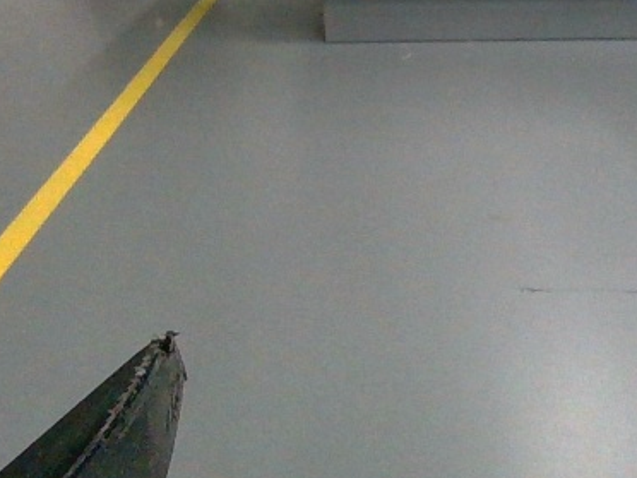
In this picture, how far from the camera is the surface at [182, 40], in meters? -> 1.936m
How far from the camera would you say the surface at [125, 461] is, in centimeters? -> 8.7cm
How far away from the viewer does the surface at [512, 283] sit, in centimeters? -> 100.7cm
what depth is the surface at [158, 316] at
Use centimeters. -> 101.1cm
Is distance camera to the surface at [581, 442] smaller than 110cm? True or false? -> True
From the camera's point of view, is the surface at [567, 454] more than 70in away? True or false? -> False
